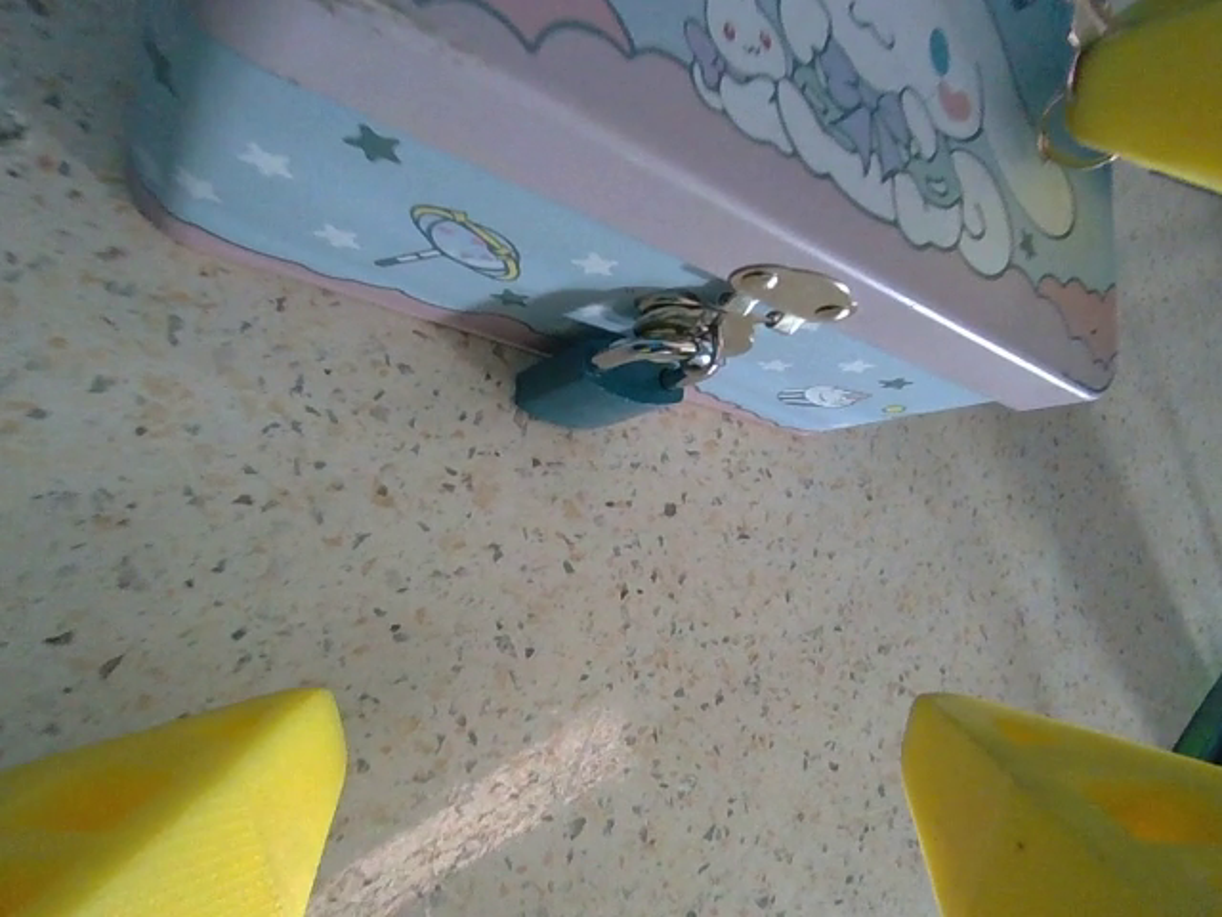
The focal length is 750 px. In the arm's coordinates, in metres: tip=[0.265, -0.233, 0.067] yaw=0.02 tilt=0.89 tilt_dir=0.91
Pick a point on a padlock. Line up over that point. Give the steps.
Padlock: pixel (596, 388)
Going straight down, the gripper lands at: (439, 684)
Offset right in the image ≈ 0.016 m
Offset up in the image ≈ 0.054 m
Image right, in the arm's axes = (cos(yaw), sin(yaw)) = (cos(0.02), sin(0.02)) = (1.000, 0.020)
Image up, in the arm's axes = (-sin(yaw), cos(yaw)) = (-0.020, 1.000)
Move = offset right × image right + offset up × image up = 0.016 × (1.000, 0.020) + 0.054 × (-0.020, 1.000) = (0.015, 0.054) m
New position = tip + move = (0.265, -0.233) + (0.015, 0.054) = (0.280, -0.179) m
Distance to move = √(0.015² + 0.054²) = 0.056 m
Lined up already (within 0.02 m)? 0.056 ≥ 0.02, so no
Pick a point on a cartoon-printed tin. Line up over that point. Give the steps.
Cartoon-printed tin: pixel (573, 153)
Going straight down, the gripper lands at: (439, 684)
Offset right in the image ≈ -0.019 m (measured in the arm's xy plane; from this camera angle, the point appears right of the landing spot)
Offset up in the image ≈ 0.063 m
Image right, in the arm's axes = (cos(yaw), sin(yaw)) = (cos(0.02), sin(0.02)) = (1.000, 0.020)
Image up, in the arm's axes = (-sin(yaw), cos(yaw)) = (-0.020, 1.000)
Move = offset right × image right + offset up × image up = -0.019 × (1.000, 0.020) + 0.063 × (-0.020, 1.000) = (-0.020, 0.063) m
New position = tip + move = (0.265, -0.233) + (-0.020, 0.063) = (0.245, -0.170) m
Distance to move = √((-0.020)² + 0.063²) = 0.066 m
Lined up already (within 0.02 m)? 0.066 ≥ 0.02, so no
